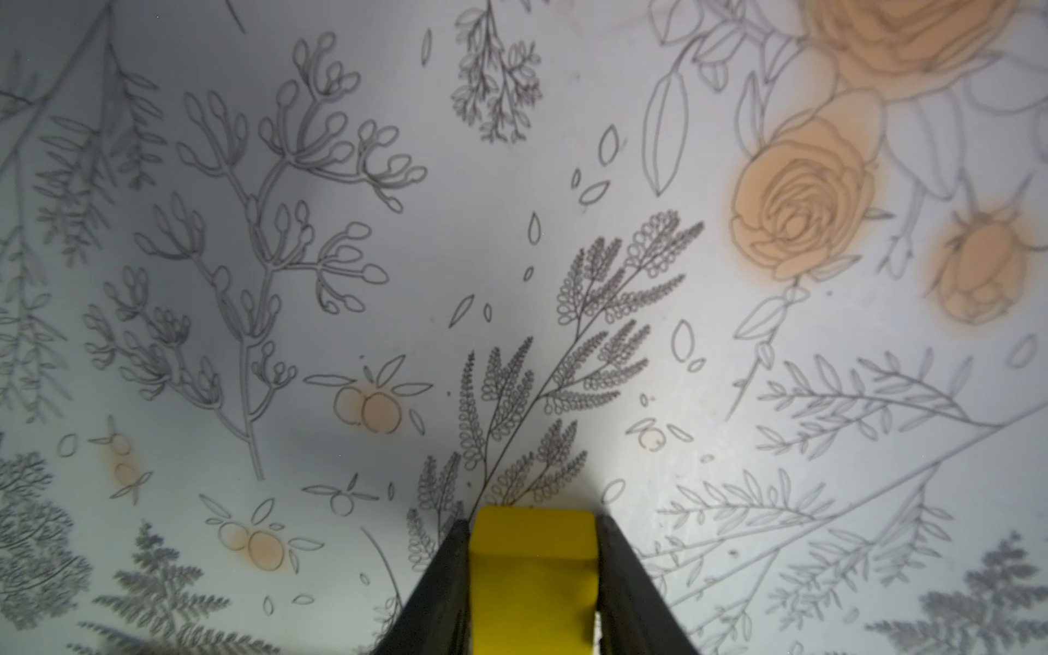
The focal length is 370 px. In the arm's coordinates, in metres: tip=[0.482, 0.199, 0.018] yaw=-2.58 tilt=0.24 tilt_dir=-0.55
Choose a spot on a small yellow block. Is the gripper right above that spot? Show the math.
Small yellow block: pixel (533, 549)
Spot straight below the gripper: (531, 539)
Error right in the image ≈ 0.002 m
Error up in the image ≈ 0.006 m, ignoring height (the point only appears below the landing spot because of the viewpoint)
Image right, in the arm's axes = (cos(yaw), sin(yaw)) = (cos(-2.58), sin(-2.58)) = (-0.846, -0.533)
Image up, in the arm's axes = (-sin(yaw), cos(yaw)) = (0.533, -0.846)
Move = error right * image right + error up * image up = 0.002 * (-0.846, -0.533) + 0.006 * (0.533, -0.846) = (0.002, -0.006) m
Goal = tip + move = (0.482, 0.199) + (0.002, -0.006) = (0.484, 0.193) m
Length of the move = sqrt(0.002^2 + (-0.006)^2) = 0.006 m
Lined up (within 0.02 m)? 0.006 < 0.02, so yes
